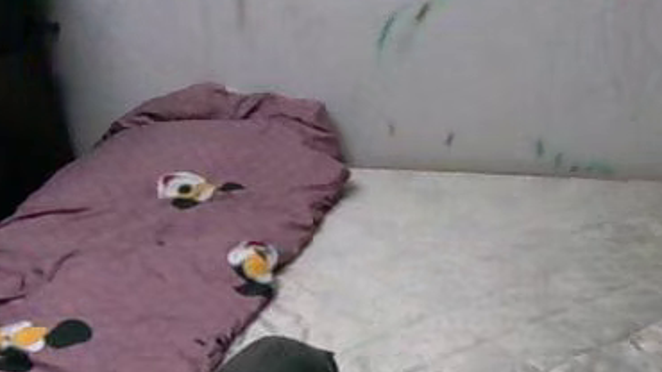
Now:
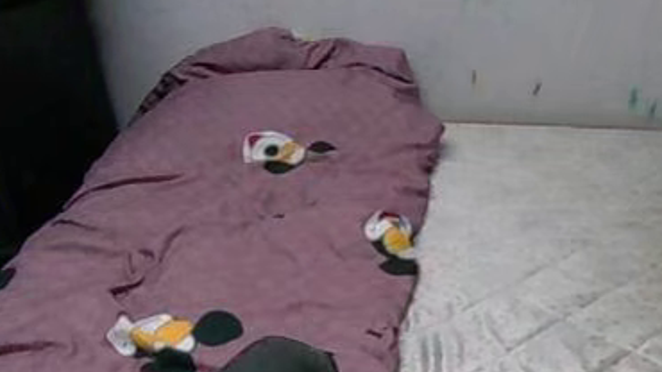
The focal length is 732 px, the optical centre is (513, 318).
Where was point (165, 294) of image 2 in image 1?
[37, 305]
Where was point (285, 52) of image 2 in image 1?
[216, 104]
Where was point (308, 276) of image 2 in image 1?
[166, 293]
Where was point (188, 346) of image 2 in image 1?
[37, 347]
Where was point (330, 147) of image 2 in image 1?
[238, 187]
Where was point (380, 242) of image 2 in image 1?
[240, 267]
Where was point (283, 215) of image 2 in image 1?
[164, 243]
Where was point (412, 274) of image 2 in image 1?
[264, 295]
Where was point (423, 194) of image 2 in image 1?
[308, 228]
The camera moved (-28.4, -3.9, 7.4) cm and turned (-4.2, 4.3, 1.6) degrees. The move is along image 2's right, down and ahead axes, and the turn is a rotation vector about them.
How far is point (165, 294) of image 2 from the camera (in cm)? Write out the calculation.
Same point in image 1: (37, 305)
Lens distortion: small
With the camera's turn undone = (37, 305) rotated by (4.2, -4.3, -1.6) degrees = (-48, 264)
Disparity in x = -48 - 165 = -213 px
Pixels from centre = -48 - 513 = -561 px
Depth = (focal length × move right - pixels from centre × move ahead) / disparity = (732 × (-28.4) - (-561) × 7.4) / (-213) = (-20788.8 - (-4151.4)) / (-213) = -16637.4 / (-213) = 78.1 cm
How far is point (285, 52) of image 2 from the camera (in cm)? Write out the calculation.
Same point in image 1: (216, 104)
Lens distortion: small
With the camera's turn undone = (216, 104) rotated by (4.2, -4.3, -1.6) degrees = (134, 45)
Disparity in x = 134 - 285 = -151 px
Pixels from centre = 134 - 513 = -379 px
Depth = (focal length × move right - pixels from centre × move ahead) / disparity = (732 × (-28.4) - (-379) × 7.4) / (-151) = (-20788.8 - (-2804.6)) / (-151) = -17984.2 / (-151) = 119.1 cm
